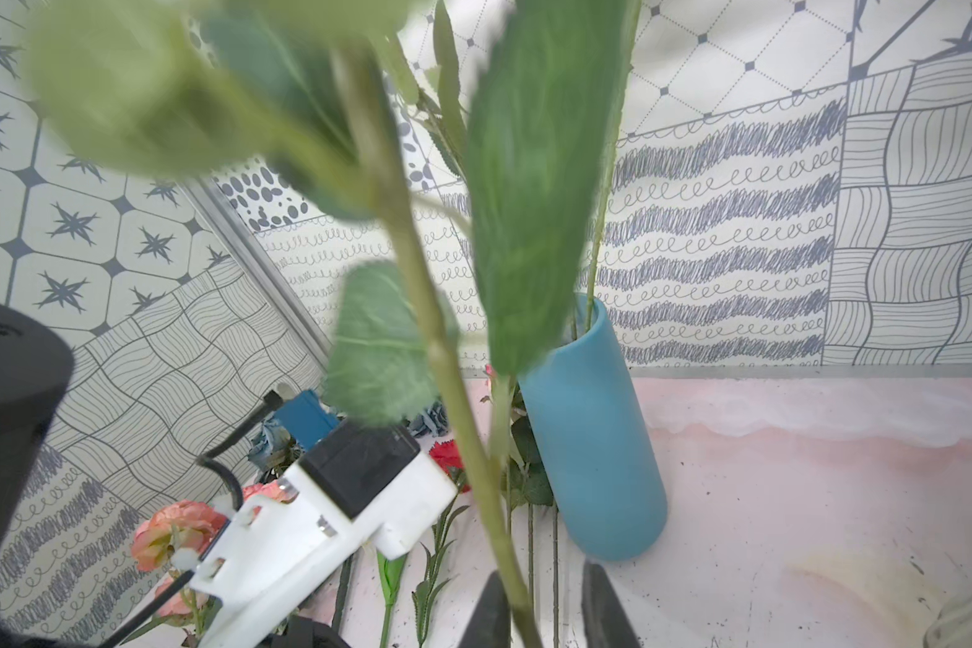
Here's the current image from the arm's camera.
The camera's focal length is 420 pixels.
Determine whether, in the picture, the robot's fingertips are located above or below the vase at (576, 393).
below
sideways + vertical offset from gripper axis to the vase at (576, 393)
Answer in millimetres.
22 millimetres to the right, then 56 millimetres down
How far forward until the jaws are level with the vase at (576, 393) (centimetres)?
17.0 centimetres
